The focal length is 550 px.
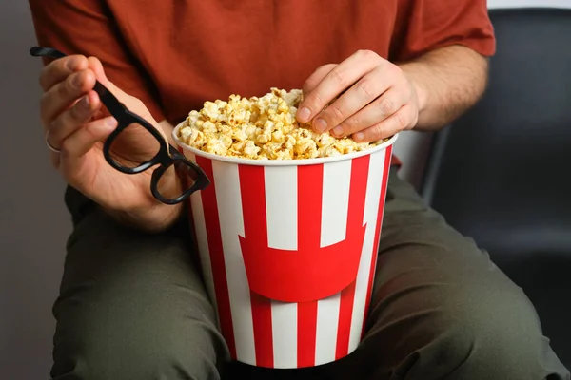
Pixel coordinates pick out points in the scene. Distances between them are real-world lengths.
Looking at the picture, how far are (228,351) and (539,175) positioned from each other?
76 cm

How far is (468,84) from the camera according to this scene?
1006 mm

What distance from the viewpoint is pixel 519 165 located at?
3.78ft

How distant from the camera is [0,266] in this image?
47.8 inches

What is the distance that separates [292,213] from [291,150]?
7 centimetres

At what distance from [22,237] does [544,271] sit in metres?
1.10

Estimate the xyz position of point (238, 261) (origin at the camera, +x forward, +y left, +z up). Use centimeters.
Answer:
(69, 6, -9)

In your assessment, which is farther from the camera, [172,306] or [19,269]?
[19,269]

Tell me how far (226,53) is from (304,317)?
422 mm

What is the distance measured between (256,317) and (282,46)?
427 millimetres

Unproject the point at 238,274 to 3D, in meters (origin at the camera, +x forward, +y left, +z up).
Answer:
(0.70, 0.06, -0.11)

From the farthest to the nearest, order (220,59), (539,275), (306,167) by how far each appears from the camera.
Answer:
1. (539,275)
2. (220,59)
3. (306,167)

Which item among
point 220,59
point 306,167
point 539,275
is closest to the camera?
point 306,167

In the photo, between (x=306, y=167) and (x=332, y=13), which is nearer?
(x=306, y=167)

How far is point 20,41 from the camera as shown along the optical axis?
1080mm

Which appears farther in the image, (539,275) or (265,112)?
(539,275)

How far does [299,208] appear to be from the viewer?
638mm

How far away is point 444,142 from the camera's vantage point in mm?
1163

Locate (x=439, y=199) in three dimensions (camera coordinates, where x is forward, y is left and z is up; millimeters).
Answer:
(1183, -328, -19)

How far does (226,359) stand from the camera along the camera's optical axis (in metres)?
0.75

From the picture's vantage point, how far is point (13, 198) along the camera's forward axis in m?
1.19

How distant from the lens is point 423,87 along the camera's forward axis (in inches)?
35.0
